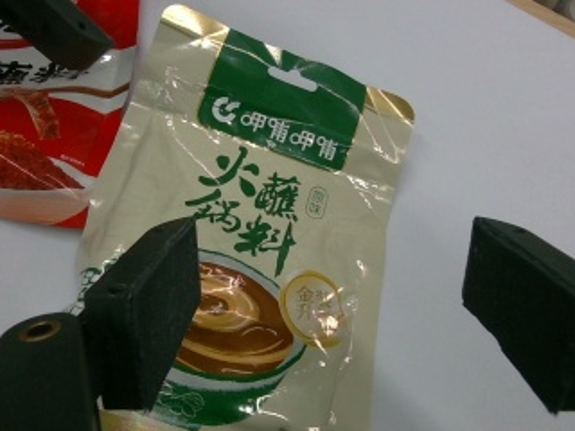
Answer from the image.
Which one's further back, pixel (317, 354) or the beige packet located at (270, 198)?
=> The beige packet located at (270, 198)
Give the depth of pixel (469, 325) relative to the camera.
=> Around 159mm
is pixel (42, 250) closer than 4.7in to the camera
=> No
